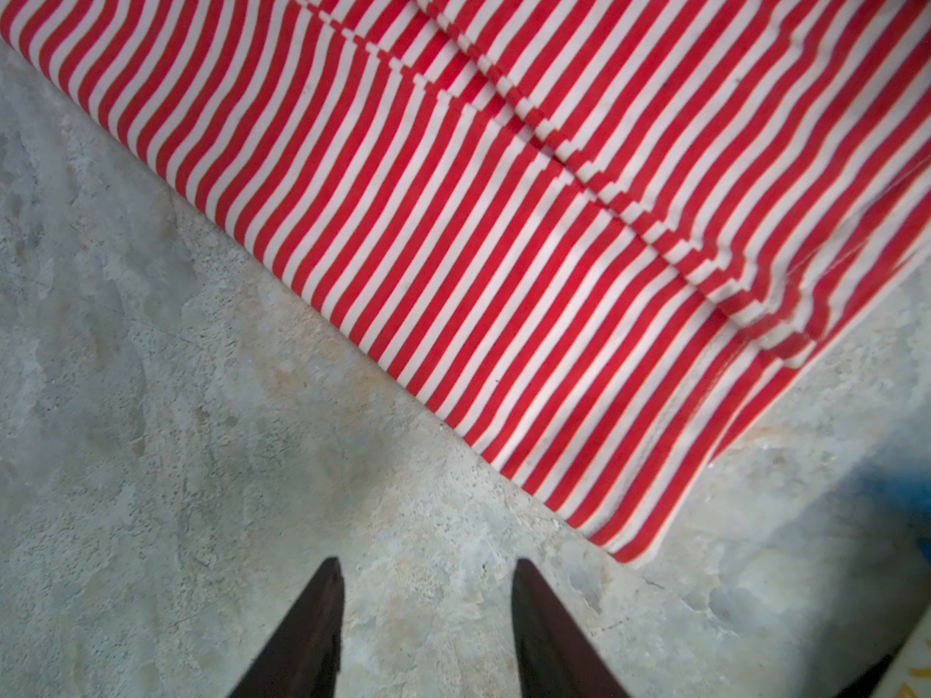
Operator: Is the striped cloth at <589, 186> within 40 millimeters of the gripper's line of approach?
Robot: No
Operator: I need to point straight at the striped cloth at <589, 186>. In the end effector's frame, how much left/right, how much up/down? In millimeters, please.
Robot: 58 millimeters to the right / 69 millimeters up
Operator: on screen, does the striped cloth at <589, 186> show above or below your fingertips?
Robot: Above
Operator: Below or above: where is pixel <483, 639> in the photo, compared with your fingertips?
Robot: Below
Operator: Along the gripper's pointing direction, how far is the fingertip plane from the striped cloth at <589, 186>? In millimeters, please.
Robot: 87 millimeters
